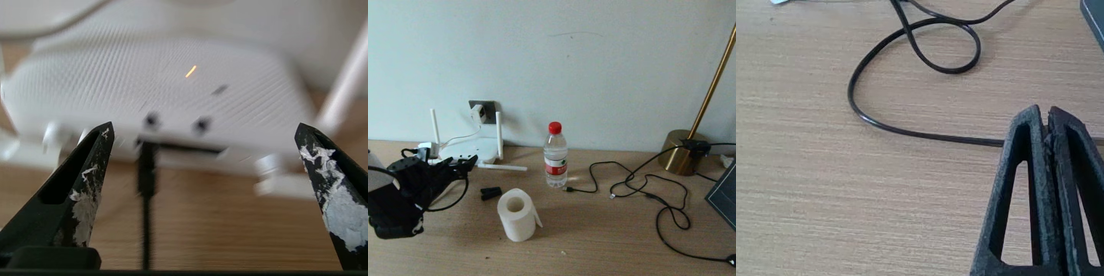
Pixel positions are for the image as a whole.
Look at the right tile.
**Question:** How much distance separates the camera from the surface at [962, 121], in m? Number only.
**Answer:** 0.319

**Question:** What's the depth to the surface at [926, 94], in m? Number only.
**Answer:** 0.342

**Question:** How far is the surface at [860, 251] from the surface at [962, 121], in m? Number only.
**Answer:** 0.110

